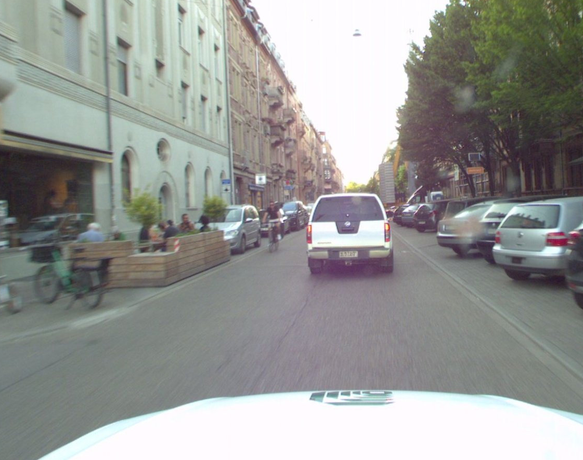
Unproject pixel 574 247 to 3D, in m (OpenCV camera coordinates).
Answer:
(3.45, 0.21, 5.79)

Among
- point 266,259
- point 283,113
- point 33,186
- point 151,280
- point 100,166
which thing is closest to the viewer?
point 151,280

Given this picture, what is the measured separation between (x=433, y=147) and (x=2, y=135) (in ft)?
99.5

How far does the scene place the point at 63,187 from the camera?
66.8 ft

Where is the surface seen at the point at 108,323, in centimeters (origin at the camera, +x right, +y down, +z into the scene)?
(-235, 119, 702)

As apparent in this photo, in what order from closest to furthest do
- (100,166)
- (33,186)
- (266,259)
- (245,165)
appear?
(266,259) < (100,166) < (33,186) < (245,165)

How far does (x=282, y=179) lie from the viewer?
160ft

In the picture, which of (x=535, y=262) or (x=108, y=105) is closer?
(x=535, y=262)

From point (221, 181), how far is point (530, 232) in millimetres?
22107

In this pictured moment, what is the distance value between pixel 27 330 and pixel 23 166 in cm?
1577

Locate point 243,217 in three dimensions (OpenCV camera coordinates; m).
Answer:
(-1.51, -0.47, 17.53)

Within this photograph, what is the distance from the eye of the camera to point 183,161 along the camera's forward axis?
2347 cm

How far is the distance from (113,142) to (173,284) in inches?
333

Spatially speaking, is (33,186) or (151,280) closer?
(151,280)

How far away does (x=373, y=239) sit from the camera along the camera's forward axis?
10.0m

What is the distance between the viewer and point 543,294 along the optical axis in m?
7.38

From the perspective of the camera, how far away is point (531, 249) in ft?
25.5

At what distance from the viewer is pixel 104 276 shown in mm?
8226

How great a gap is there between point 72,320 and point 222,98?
24.9 m

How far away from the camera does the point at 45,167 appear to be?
20434 mm

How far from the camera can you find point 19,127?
12481 millimetres

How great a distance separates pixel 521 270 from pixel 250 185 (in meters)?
29.5

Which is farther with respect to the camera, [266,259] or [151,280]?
[266,259]
